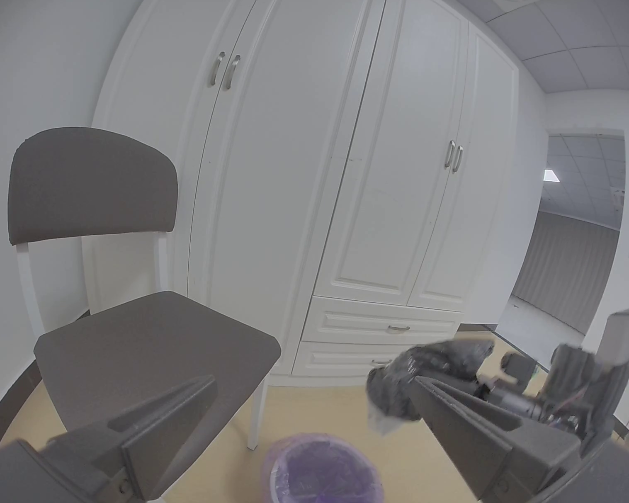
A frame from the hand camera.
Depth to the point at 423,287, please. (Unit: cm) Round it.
81 centimeters
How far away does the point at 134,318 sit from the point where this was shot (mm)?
348 millimeters
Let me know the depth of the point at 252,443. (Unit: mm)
473 millimeters
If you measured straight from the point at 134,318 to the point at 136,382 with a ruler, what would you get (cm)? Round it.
18 centimeters
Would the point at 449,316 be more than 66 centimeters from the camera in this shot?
Yep
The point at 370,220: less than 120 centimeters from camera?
Yep
